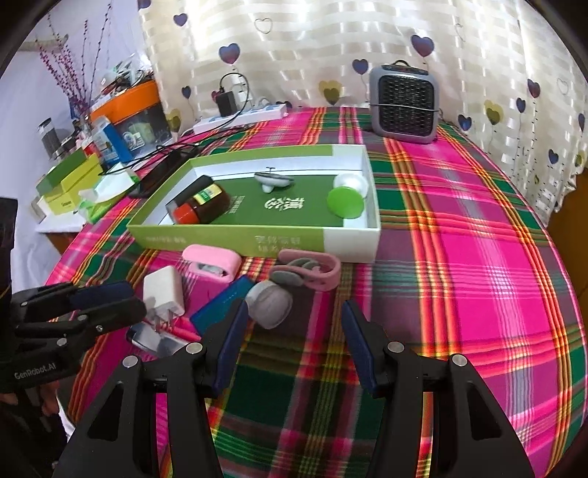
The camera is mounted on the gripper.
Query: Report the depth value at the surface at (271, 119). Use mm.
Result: 480mm.
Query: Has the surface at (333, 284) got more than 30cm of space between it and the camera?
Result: No.
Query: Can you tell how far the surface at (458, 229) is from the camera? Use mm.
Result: 172mm.
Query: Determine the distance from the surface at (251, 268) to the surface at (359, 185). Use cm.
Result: 11.9cm.
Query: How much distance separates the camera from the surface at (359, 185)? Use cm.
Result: 19.2cm.
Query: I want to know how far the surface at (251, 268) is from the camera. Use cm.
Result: 17.7cm.
